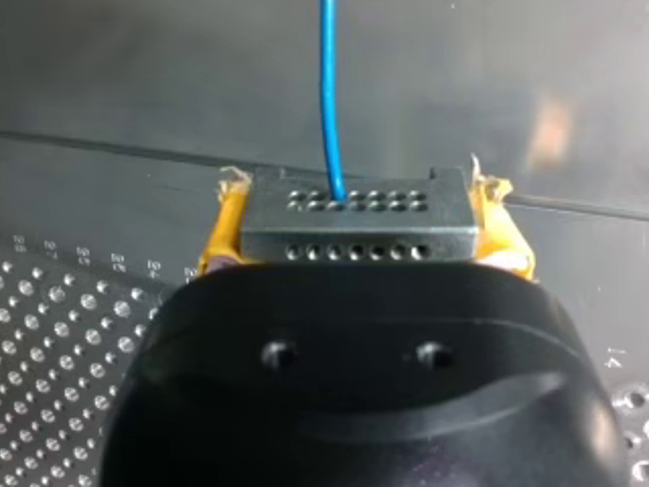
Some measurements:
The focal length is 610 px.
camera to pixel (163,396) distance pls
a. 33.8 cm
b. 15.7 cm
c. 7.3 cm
c. 7.3 cm
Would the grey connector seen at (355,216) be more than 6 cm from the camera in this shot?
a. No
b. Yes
b. Yes
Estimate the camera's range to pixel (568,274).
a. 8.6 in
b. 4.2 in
a. 8.6 in
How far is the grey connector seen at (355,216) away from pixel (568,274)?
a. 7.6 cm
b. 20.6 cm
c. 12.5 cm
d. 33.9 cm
c. 12.5 cm
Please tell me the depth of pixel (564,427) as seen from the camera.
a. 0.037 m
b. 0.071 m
b. 0.071 m
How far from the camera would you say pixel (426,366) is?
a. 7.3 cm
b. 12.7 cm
a. 7.3 cm
